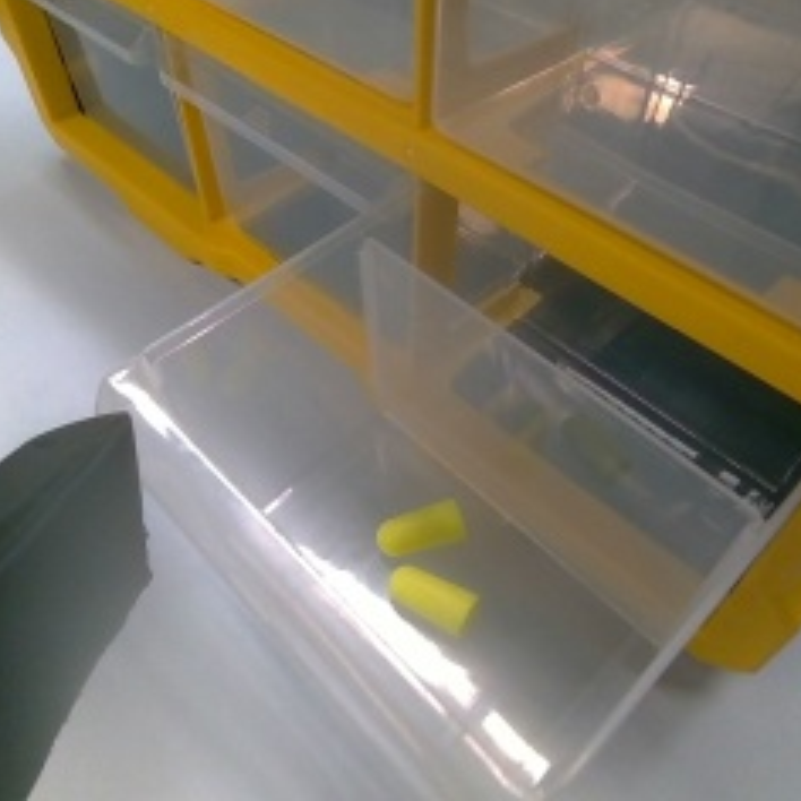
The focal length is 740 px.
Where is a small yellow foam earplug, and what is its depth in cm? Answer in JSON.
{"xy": [425, 595], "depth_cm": 19.7}
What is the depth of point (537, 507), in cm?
20.8
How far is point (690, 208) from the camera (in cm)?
14.5
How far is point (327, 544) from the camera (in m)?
0.242
